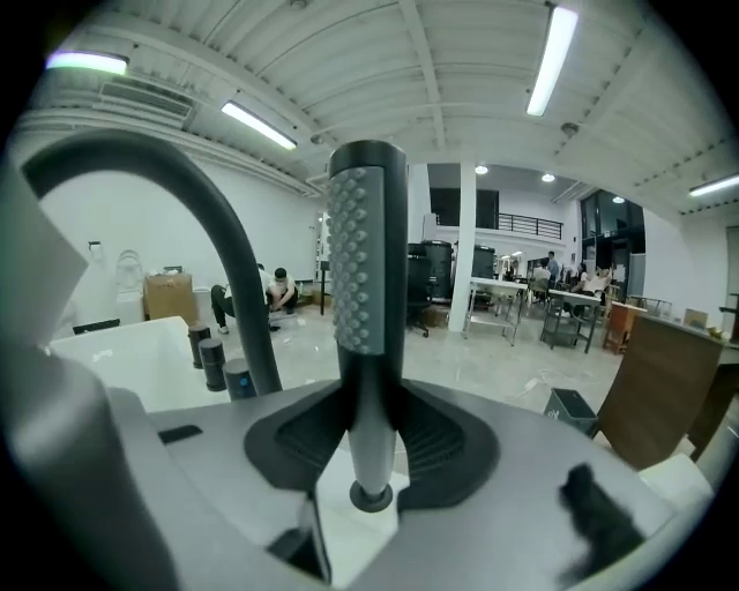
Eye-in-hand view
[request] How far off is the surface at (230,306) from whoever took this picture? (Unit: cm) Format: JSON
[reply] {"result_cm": 143.7}
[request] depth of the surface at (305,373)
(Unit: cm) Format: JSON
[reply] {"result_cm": 128.2}
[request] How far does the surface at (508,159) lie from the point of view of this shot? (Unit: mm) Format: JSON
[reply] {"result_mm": 1901}
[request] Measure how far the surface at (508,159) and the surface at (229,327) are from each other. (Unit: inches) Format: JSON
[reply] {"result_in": 186.8}
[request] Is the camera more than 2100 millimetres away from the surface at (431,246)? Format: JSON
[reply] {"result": true}
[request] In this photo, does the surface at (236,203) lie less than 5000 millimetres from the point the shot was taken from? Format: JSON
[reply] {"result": true}
